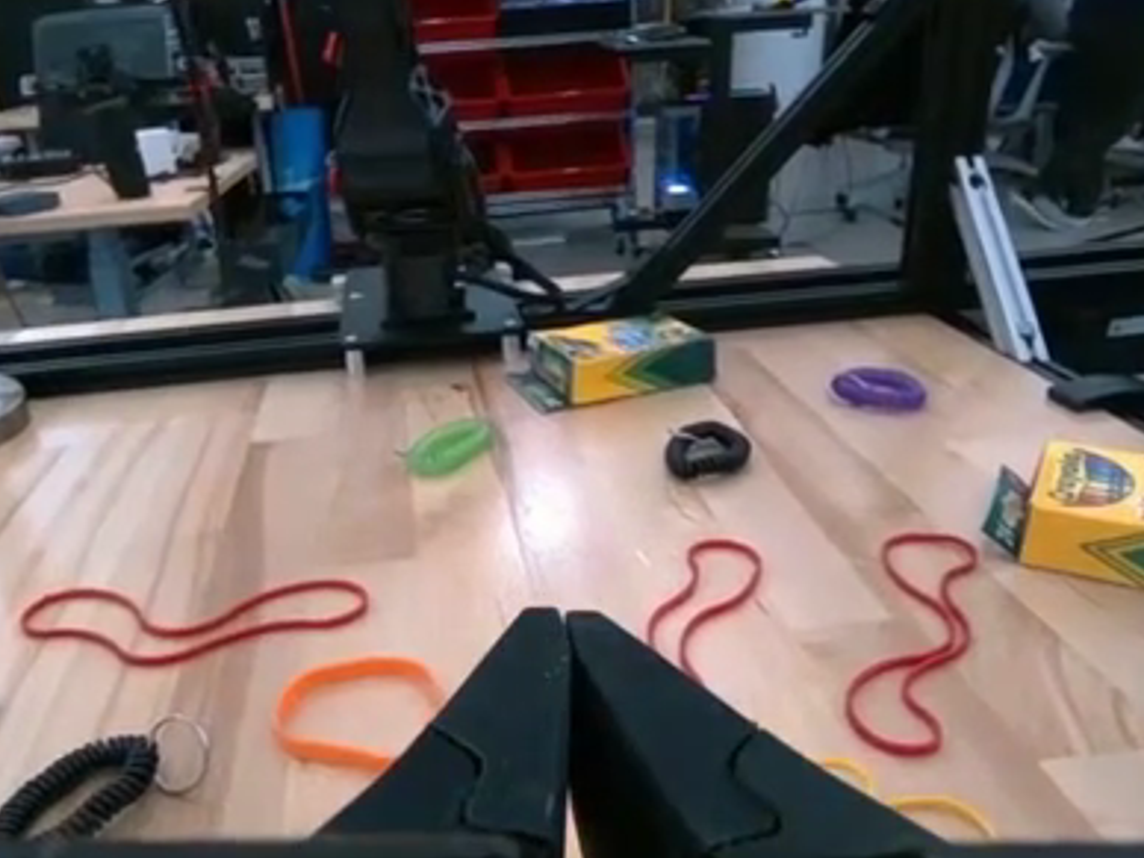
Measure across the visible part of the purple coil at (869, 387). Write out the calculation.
True size ~ 4.9 cm
Edges: (832, 382), (922, 395)
Size in pixels = sqrt((922 - 832)**2 + (395 - 382)**2) = 91 px
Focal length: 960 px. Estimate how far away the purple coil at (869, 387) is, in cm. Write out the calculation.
Depth = focal length * true size / size in pixels = 960 * 4.9 / 91 = 51.7 cm
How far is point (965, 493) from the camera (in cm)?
44.4
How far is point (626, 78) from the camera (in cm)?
377.4
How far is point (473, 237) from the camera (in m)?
0.650
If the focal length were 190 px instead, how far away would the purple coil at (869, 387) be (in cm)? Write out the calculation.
Depth = focal length * true size / size in pixels = 190 * 4.9 / 91 = 10.2 cm
